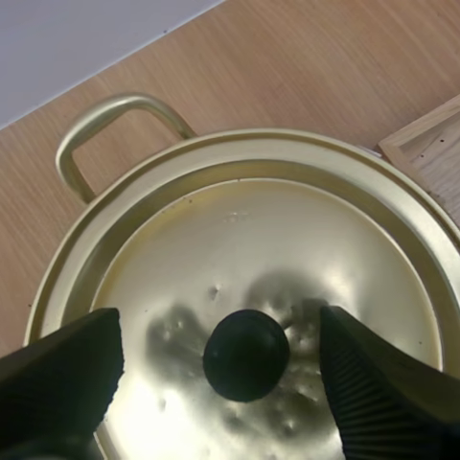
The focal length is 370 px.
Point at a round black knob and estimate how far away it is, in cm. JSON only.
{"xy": [244, 355], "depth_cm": 10.8}
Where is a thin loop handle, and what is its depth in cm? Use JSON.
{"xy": [109, 121], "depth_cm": 14.1}
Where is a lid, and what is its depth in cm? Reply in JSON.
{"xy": [263, 250], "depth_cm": 14.5}
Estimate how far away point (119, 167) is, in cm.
23.3
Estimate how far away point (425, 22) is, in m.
0.239
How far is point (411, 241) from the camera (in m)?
0.139
